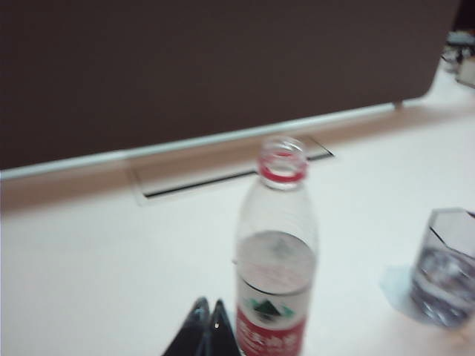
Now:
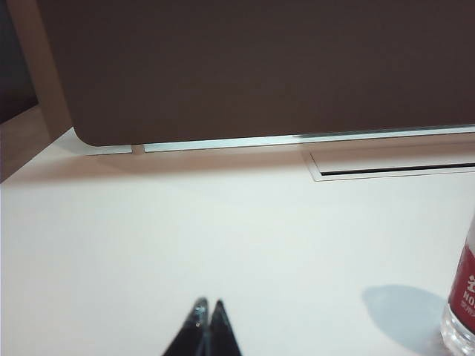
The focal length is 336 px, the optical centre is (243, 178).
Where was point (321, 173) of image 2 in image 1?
[145, 196]
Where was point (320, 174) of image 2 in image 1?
[144, 197]
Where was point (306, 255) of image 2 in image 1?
[126, 298]
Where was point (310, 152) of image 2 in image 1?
[133, 169]
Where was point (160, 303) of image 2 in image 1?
out of view
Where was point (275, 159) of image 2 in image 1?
[98, 181]
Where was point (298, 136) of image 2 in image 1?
[122, 151]
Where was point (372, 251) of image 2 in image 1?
[187, 277]
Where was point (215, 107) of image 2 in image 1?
[15, 132]
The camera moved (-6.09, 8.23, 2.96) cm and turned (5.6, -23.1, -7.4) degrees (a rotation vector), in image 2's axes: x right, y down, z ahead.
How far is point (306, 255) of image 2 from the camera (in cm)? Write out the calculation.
Same point in image 1: (126, 298)
Lens distortion: small
With the camera's turn undone = (126, 298) rotated by (-5.6, 23.1, 7.4) degrees = (248, 320)
Disparity in y = 320 − 255 = 65 px
Pixels from centre = 320 − 178 = 142 px
Depth = (focal length × move down − pixels from centre × move ahead) / disparity = (336 × 8.23 − 142 × 2.96) / 65 = (2765.28 − 420.32) / 65 = 2344.96 / 65 = 36.1 cm
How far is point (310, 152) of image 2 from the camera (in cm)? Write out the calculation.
Same point in image 1: (133, 169)
Lens distortion: small
With the camera's turn undone = (133, 169) rotated by (-5.6, 23.1, 7.4) degrees = (272, 197)
Disparity in y = 197 − 152 = 45 px
Pixels from centre = 197 − 178 = 19 px
Depth = (focal length × move down − pixels from centre × move ahead) / disparity = (336 × 8.23 − 19 × 2.96) / 45 = (2765.28 − 56.24) / 45 = 2709.04 / 45 = 60.2 cm
